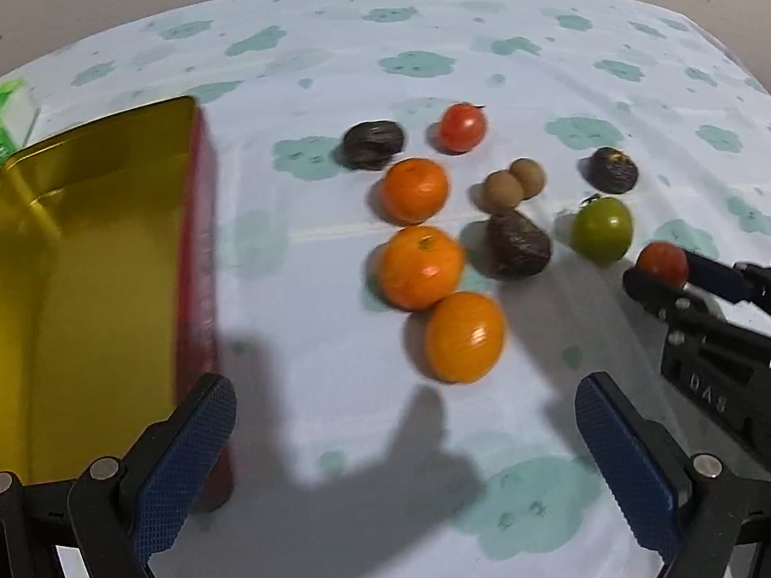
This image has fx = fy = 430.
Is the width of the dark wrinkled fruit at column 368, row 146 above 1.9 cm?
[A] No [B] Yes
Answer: B
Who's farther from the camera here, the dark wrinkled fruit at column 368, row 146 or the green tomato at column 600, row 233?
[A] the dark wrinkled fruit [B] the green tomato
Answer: A
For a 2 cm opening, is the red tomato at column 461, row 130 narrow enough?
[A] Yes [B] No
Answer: B
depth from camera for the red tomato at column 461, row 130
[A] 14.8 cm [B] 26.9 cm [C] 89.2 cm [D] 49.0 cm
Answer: B
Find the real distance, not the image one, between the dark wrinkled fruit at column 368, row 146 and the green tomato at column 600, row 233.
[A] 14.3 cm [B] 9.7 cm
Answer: A
